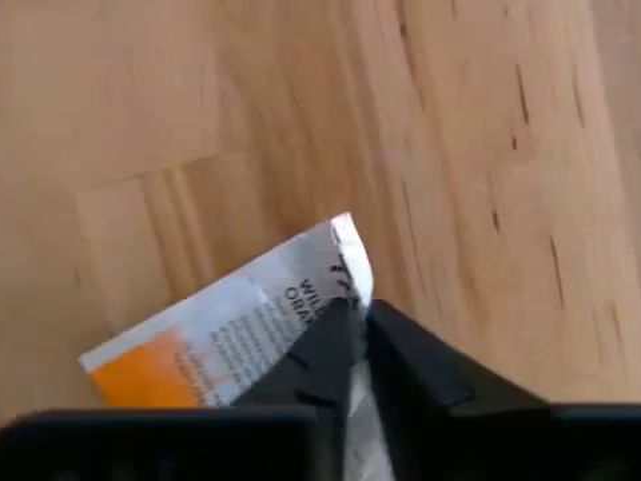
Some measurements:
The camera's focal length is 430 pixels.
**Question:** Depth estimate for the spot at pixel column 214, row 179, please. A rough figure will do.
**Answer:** 4 in

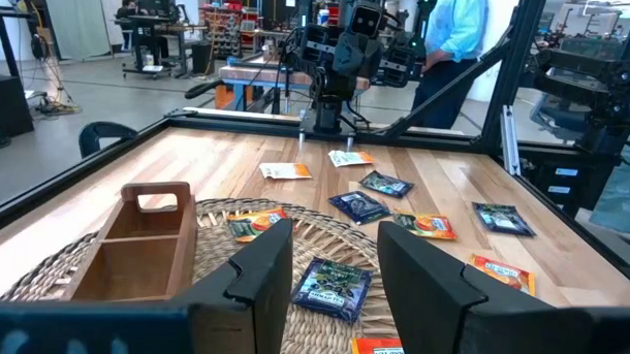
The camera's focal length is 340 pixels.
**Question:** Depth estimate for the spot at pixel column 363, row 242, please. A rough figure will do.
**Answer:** 16 in

